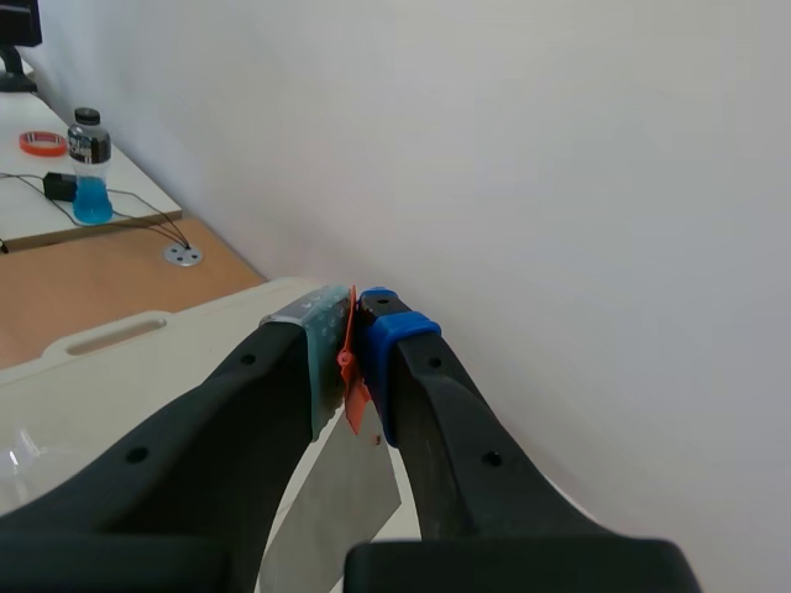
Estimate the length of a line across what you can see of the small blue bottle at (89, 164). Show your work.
Physical span ≈ 22.7 cm
Edges: (88, 107), (91, 224)
Span in the image = √((91 − 88)² + (224 − 107)²) = 117 px
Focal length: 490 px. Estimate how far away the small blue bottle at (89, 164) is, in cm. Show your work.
Depth = focal length × physical span ÷ span in the image = 490 × 22.7 ÷ 117 = 95.1 cm
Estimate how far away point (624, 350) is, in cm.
59.5
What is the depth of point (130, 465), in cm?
6.1
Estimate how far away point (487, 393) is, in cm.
75.0
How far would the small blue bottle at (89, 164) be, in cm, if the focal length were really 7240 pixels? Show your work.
Depth = focal length × physical span ÷ span in the image = 7240 × 22.7 ÷ 117 = 1404.7 cm
